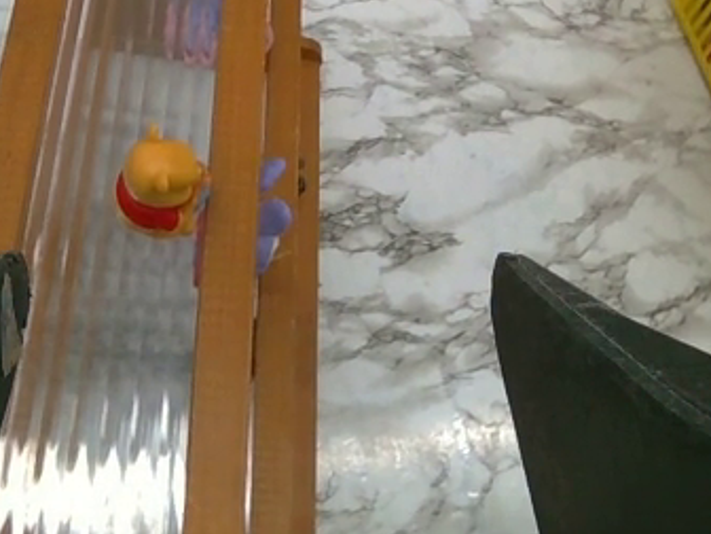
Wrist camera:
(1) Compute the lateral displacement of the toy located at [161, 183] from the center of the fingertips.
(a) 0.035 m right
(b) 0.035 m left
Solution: b
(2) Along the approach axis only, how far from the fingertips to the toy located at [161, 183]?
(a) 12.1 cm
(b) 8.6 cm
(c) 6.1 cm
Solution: b
